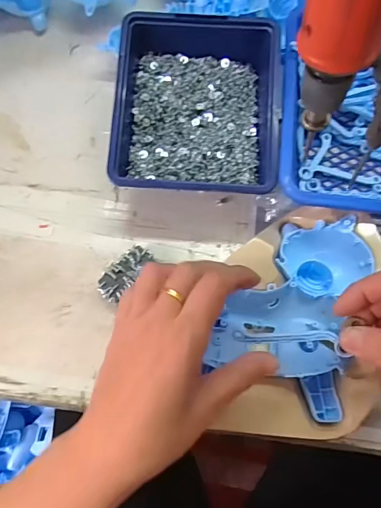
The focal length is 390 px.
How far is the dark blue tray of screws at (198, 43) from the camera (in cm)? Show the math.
Edges: (193, 14), (193, 190)
True size ≈ 16.7 cm
Apparent size = 190 − 14 = 176 px
Distance = focal length × true size / apparent size = 390 × 16.7 / 176 = 37.0 cm
